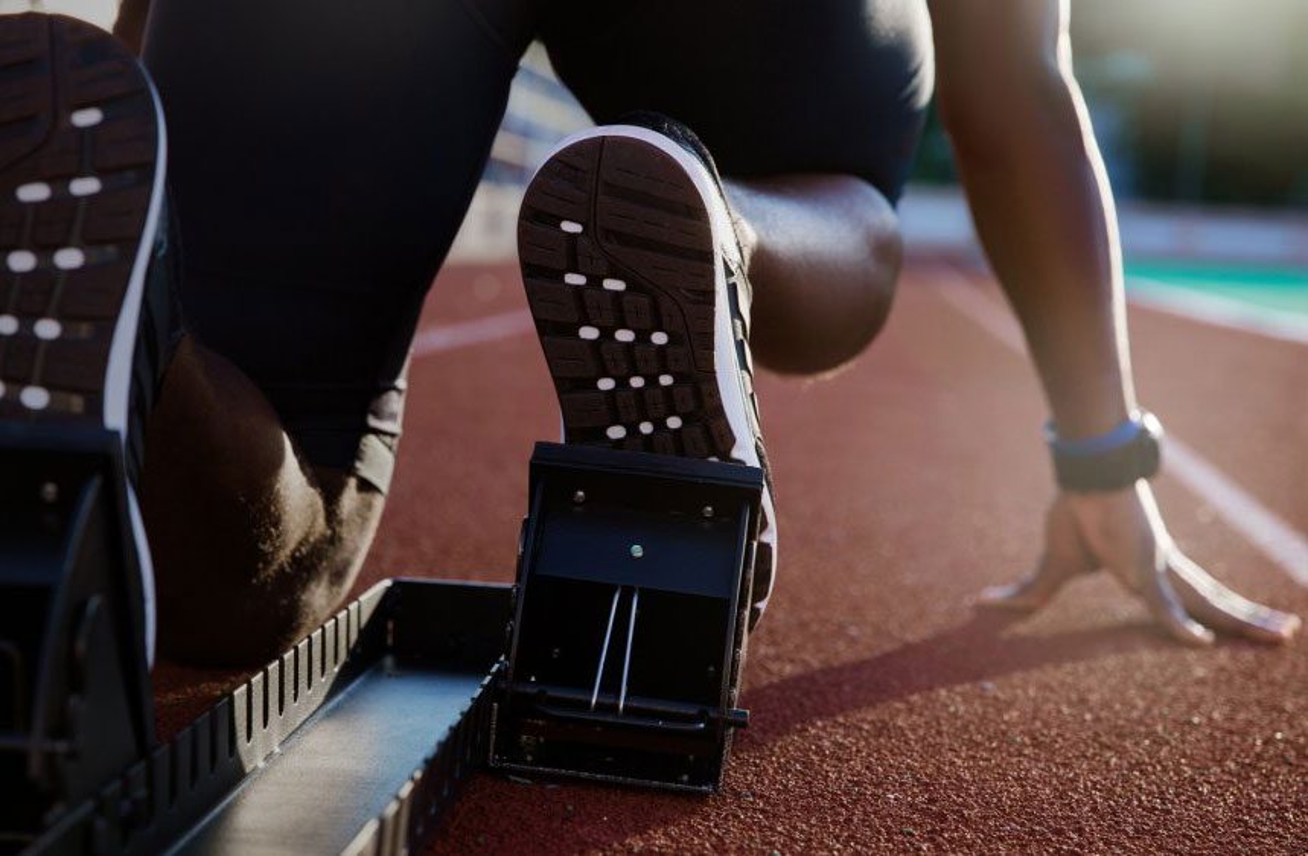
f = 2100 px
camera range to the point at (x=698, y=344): 1020 millimeters
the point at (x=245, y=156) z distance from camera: 1144 millimeters
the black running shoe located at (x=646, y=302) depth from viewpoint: 1025 millimeters
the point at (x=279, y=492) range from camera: 1129 millimeters
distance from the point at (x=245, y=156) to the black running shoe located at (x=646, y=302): 263 millimeters
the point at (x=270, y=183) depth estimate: 1153 millimeters
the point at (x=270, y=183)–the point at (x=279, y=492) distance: 171 millimeters
